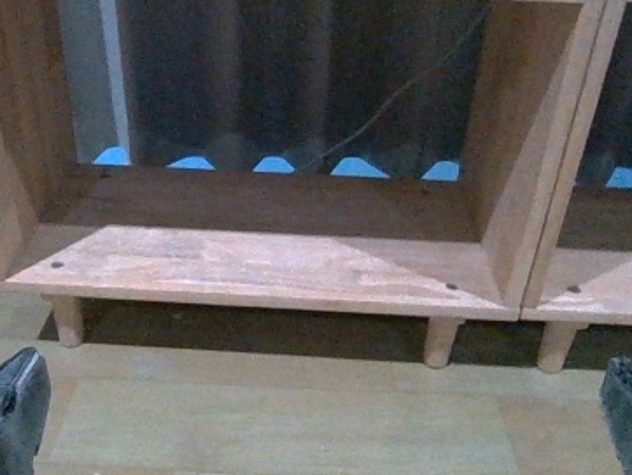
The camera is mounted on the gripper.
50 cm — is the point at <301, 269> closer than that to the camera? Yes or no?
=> No
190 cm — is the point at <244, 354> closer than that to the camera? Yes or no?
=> Yes
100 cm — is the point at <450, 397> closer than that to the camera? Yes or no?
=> Yes
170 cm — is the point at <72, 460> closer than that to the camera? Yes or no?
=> Yes
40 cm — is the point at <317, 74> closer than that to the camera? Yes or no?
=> No
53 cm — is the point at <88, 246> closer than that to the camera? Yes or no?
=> No
